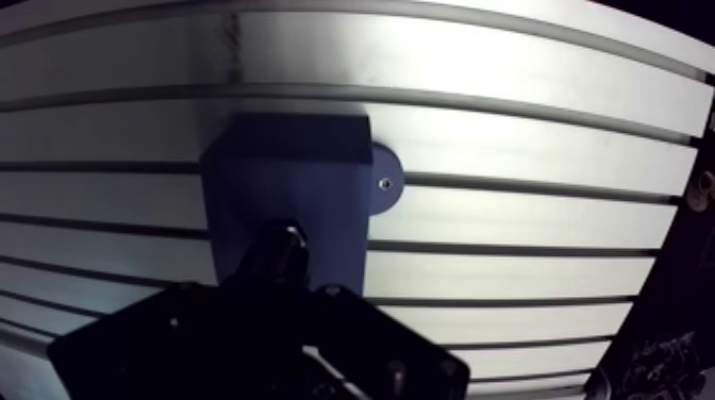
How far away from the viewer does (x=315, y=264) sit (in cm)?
18.9

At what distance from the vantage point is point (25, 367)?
35.9cm

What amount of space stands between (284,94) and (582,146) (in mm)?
187

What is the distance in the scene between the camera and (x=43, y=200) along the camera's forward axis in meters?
0.255

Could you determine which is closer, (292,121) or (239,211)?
(239,211)

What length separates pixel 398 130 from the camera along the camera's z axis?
22.8 cm

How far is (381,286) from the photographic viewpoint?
0.286m

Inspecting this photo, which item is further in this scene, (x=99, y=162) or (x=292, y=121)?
(x=99, y=162)

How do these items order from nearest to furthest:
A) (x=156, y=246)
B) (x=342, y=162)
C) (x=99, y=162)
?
(x=342, y=162) → (x=99, y=162) → (x=156, y=246)

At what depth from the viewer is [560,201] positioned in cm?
24.9

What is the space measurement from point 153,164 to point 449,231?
20.1cm

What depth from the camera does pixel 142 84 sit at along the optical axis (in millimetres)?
214

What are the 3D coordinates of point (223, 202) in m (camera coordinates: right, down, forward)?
(-0.057, -0.004, 0.174)

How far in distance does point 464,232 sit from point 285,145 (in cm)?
13.8

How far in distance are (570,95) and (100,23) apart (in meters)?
0.291

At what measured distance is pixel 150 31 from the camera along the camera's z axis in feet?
0.649

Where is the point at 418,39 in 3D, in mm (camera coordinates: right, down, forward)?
(35, -91, 202)

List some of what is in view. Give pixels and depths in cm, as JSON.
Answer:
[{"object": "rounded mounting ear", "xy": [385, 183], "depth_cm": 23.9}]
